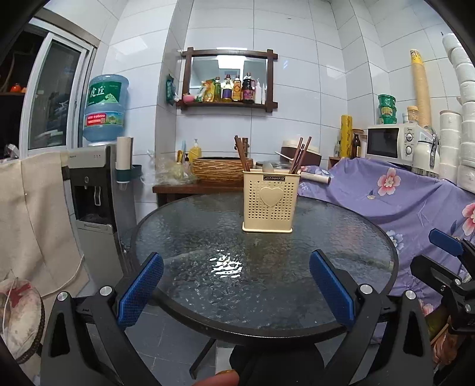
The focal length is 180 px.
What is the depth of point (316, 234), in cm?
46.2
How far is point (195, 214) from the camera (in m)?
0.587
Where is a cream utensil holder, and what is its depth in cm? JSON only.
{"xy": [269, 193], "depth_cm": 44.0}
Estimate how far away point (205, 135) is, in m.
1.343
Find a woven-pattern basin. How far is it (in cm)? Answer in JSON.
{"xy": [210, 169], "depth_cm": 99.9}
